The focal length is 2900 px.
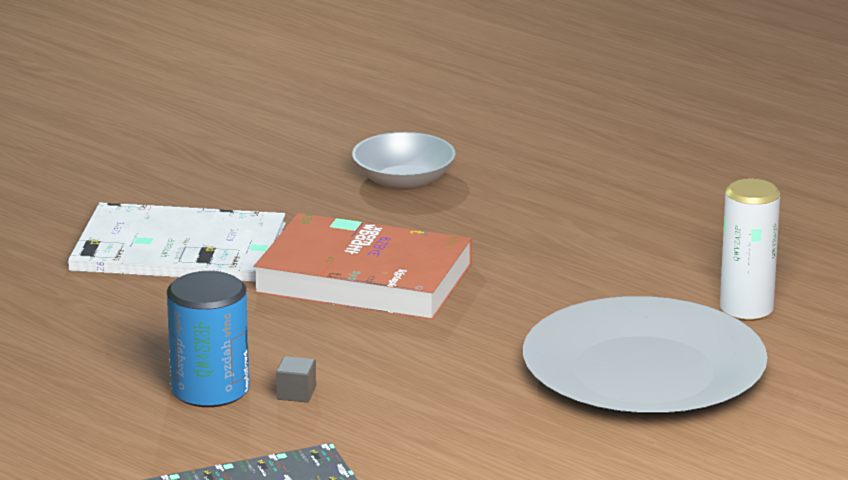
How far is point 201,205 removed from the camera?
310.4 centimetres

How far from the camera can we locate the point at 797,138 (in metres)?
3.260

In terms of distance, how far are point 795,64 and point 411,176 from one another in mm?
592

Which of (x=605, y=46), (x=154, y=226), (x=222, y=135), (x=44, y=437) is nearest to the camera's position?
(x=44, y=437)

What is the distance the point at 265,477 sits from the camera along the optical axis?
2.576 metres

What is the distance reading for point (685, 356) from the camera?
109.88 inches

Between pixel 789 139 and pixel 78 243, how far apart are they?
2.684 feet

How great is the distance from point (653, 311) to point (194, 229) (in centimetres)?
50.3

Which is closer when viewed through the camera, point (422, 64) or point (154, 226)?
point (154, 226)

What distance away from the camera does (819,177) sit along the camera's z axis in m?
3.167

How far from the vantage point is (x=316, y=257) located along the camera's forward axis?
292.5 cm

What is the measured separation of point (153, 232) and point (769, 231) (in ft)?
2.122

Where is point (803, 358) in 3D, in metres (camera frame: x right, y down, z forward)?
(0.365, 0.114, 2.796)

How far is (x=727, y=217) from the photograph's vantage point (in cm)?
282.9

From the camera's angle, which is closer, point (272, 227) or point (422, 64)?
point (272, 227)

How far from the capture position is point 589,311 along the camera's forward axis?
2844 mm

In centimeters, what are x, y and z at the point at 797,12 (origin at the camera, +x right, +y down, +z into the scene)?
(46.3, -28.2, 360.2)
